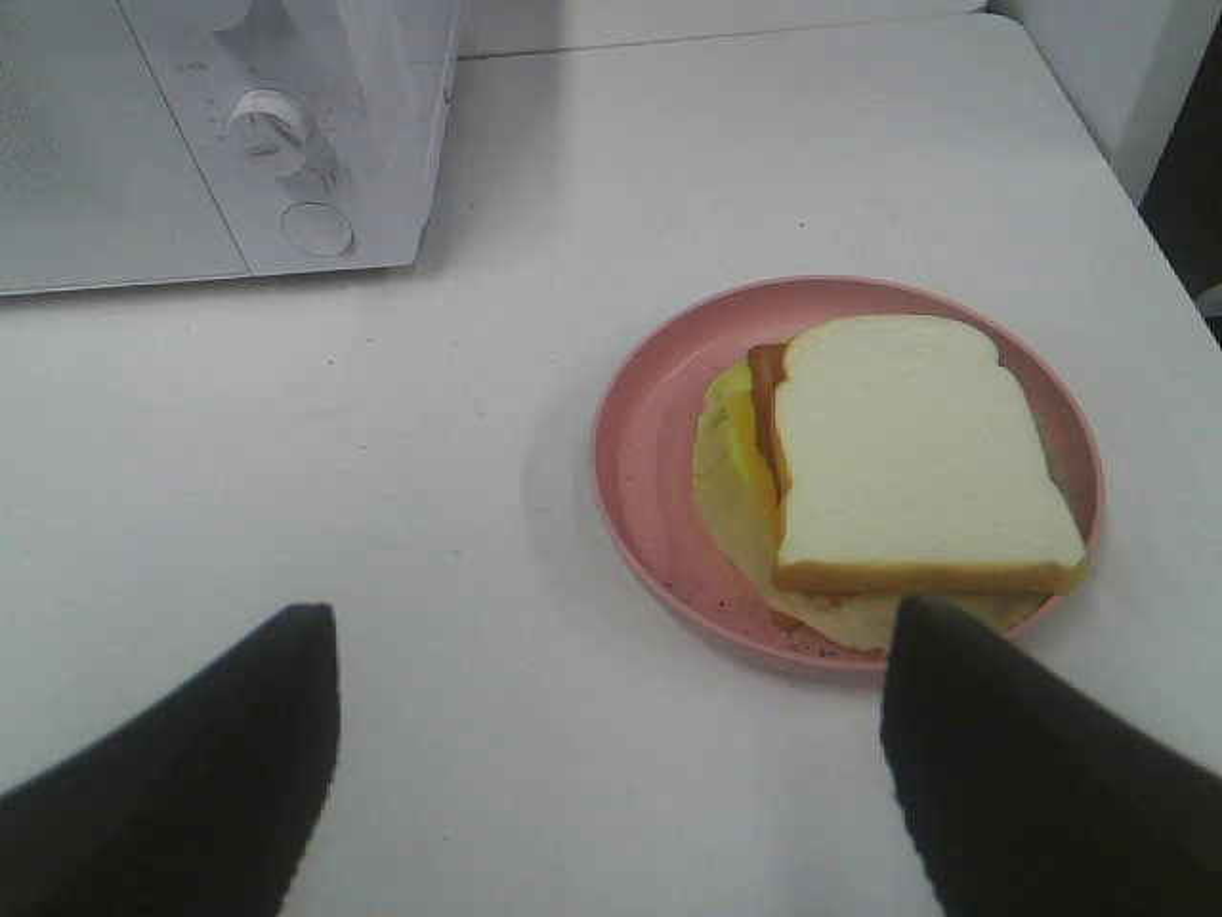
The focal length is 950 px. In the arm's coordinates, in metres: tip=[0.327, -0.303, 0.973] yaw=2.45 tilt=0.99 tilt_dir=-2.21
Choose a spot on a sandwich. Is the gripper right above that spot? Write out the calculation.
Sandwich: pixel (917, 459)
Spot straight below the gripper: below the image
Gap right in the image ≈ 0.110 m
Gap up in the image ≈ 0.161 m
Image right, in the arm's axes = (cos(yaw), sin(yaw)) = (cos(2.45), sin(2.45)) = (-0.770, 0.638)
Image up, in the arm's axes = (-sin(yaw), cos(yaw)) = (-0.638, -0.770)
Move = gap right * image right + gap up * image up = 0.110 * (-0.770, 0.638) + 0.161 * (-0.638, -0.770) = (-0.187, -0.054) m
New position = tip + move = (0.327, -0.303) + (-0.187, -0.054) = (0.140, -0.357) m
Distance to move = sqrt((-0.187)^2 + (-0.054)^2) = 0.195 m
Lined up (within 0.02 m)? 0.195 >= 0.02, so no
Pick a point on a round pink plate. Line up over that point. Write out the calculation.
Round pink plate: pixel (640, 449)
Spot straight below the gripper: below the image
Gap right in the image ≈ 0.001 m
Gap up in the image ≈ 0.202 m
Image right, in the arm's axes = (cos(yaw), sin(yaw)) = (cos(2.45), sin(2.45)) = (-0.770, 0.638)
Image up, in the arm's axes = (-sin(yaw), cos(yaw)) = (-0.638, -0.770)
Move = gap right * image right + gap up * image up = 0.001 * (-0.770, 0.638) + 0.202 * (-0.638, -0.770) = (-0.130, -0.155) m
New position = tip + move = (0.327, -0.303) + (-0.130, -0.155) = (0.197, -0.458) m
Distance to move = sqrt((-0.130)^2 + (-0.155)^2) = 0.202 m
Already lined up (within 0.02 m)? 0.202 >= 0.02, so no
